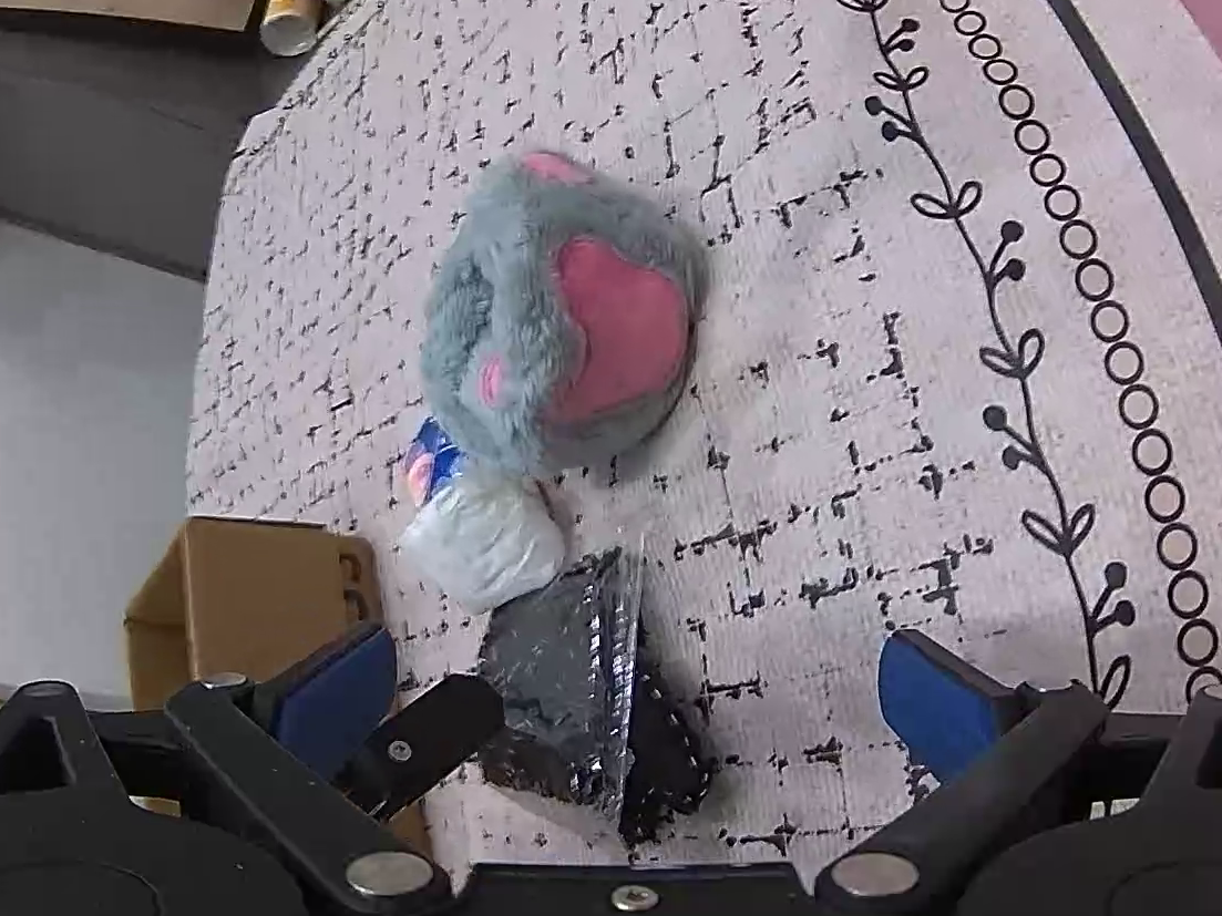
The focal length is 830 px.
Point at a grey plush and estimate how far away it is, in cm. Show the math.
Location: (465, 328)
Edges: (531, 473), (589, 180)
Apparent size = √((589 − 531)² + (473 − 180)²) = 299 px
Actual size ≈ 8.2 cm
Distance from the camera = focal length × actual size / apparent size = 830 × 8.2 / 299 = 22.8 cm
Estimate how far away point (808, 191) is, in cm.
21.9
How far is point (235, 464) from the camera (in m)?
0.51
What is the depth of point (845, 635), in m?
0.20
